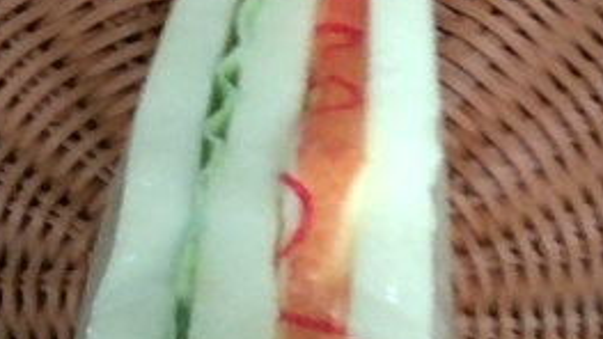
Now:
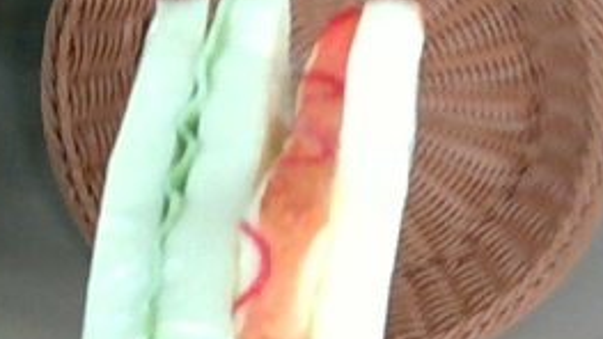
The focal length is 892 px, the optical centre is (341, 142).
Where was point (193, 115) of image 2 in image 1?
moved
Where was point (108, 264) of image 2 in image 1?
moved
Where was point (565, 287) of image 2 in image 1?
out of view
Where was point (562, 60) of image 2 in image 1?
out of view
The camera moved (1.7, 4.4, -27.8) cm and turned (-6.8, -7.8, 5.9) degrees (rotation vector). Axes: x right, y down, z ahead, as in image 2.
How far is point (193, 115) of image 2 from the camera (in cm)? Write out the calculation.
Match in image 1: it moved, so can't triangulate
Estimated depth ≈ 14.4 cm
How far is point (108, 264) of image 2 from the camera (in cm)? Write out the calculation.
Match in image 1: it moved, so can't triangulate
Estimated depth ≈ 13.4 cm
